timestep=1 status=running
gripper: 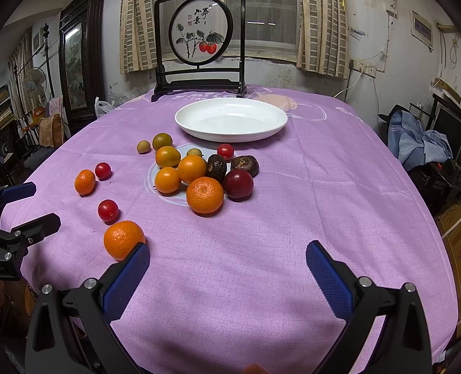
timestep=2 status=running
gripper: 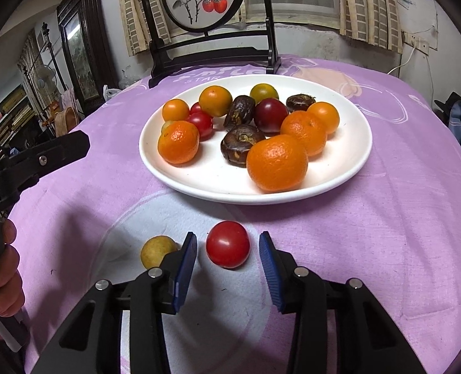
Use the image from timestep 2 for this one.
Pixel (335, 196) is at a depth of 5 in.
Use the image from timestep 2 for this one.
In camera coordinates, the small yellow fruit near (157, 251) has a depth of 4 in.
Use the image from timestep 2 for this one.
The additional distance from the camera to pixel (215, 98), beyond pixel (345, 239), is 3 in.
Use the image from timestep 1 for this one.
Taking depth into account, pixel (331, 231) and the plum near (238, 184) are 5 in apart.
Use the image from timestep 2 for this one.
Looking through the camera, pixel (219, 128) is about 8 in away.
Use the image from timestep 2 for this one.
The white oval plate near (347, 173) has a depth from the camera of 4 in.
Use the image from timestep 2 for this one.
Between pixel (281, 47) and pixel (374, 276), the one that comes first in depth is pixel (374, 276).
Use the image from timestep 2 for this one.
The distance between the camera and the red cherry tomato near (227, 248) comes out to 4 in.
